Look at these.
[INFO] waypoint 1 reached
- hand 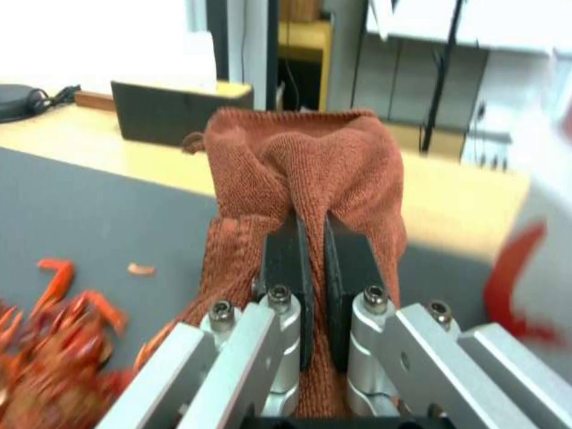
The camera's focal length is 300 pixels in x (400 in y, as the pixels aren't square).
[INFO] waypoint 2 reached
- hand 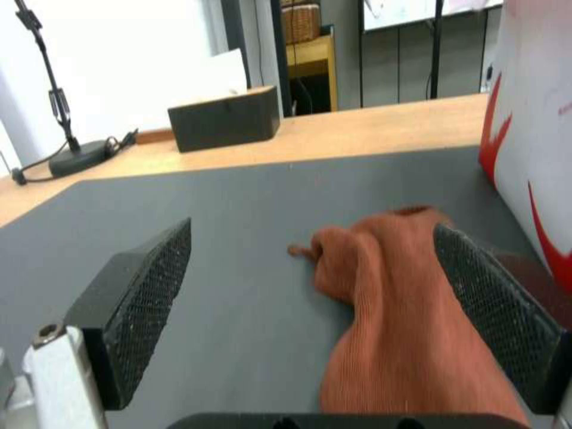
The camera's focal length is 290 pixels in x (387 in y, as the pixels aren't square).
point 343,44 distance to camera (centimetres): 232.5
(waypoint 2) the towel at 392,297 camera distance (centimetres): 16.0
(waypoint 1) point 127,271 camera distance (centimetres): 30.2
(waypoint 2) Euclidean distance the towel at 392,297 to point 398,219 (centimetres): 5.3
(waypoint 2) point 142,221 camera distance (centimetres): 42.0
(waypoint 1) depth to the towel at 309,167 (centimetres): 13.9
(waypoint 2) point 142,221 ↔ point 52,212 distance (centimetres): 23.4
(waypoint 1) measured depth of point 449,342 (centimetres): 6.9
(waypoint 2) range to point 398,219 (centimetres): 19.9
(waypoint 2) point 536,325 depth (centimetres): 7.1
